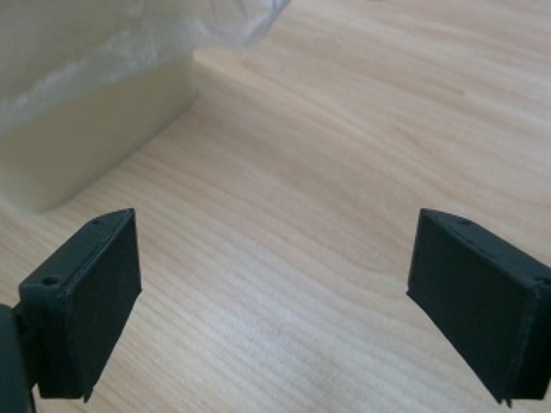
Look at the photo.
**What is the true 3D distance from the surface at 450,222 to the surface at 40,181, in millimeters? Reply in plain English.**
Approximately 180 mm.

**Estimate how far from the lens the surface at 465,100 is. Answer in millimeters. Reply in plain English.**
That's 258 mm.

**Range to the surface at 450,222, in millimeters? Reply in plain English.**
91 mm from the camera.

**Say which is nearer to the lens: the surface at 40,181 or the surface at 212,145. Reply in plain English.**
The surface at 40,181, I think.

**Checking: how far is the surface at 465,100 from the surface at 319,343, in millimeters? Reply in plain English.**
Just about 192 mm.

**Say the depth of the surface at 314,310. Answer in millimeters. Reply in plain English.**
It's about 172 mm away.

